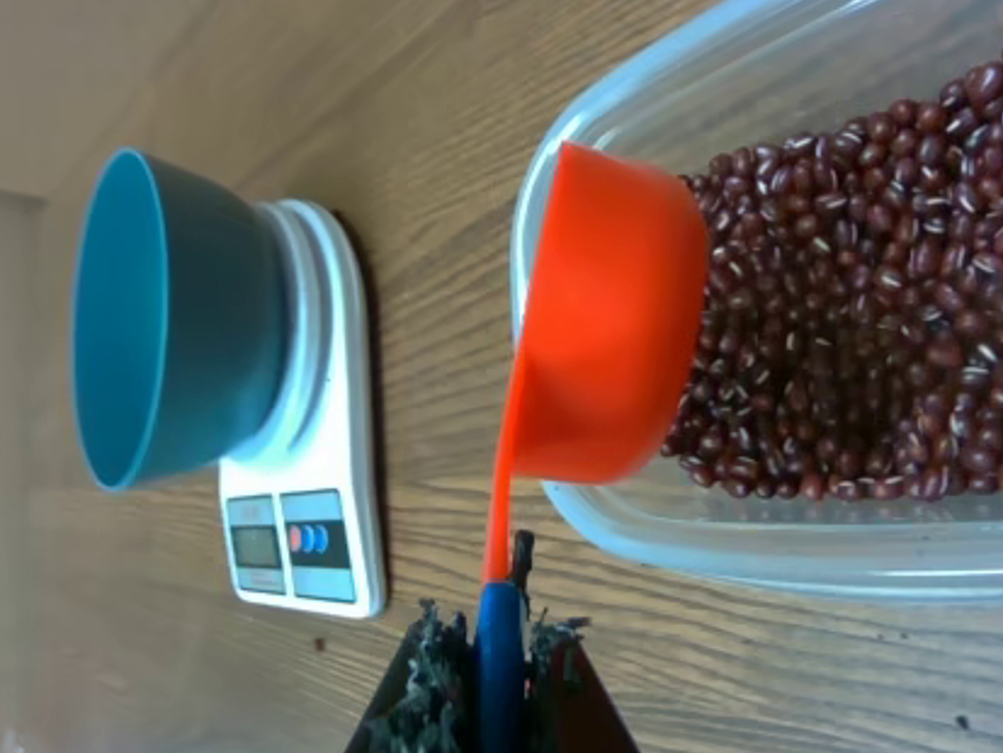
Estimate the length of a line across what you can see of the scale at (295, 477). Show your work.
Physical size ~ 21.0 cm
Opposite edges: (280, 203), (307, 610)
Size in the image = sqrt((307 - 280)**2 + (610 - 203)**2) = 408 px
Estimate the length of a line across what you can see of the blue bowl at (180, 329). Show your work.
Physical size ~ 13.7 cm
Opposite edges: (180, 171), (180, 472)
Size in the image = 472 - 171 = 301 px
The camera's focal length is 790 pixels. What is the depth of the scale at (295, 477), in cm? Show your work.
Distance from the camera = focal length * physical size / size in the image = 790 * 21.0 / 408 = 40.7 cm
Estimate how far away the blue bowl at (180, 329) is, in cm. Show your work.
Distance from the camera = focal length * physical size / size in the image = 790 * 13.7 / 301 = 36.0 cm
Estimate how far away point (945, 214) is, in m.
0.182
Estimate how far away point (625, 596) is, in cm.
27.1
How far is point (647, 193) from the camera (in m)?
0.139
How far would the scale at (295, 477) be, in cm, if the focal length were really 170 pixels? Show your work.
Distance from the camera = focal length * physical size / size in the image = 170 * 21.0 / 408 = 8.8 cm
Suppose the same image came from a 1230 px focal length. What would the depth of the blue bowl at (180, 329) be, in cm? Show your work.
Distance from the camera = focal length * physical size / size in the image = 1230 * 13.7 / 301 = 56.0 cm
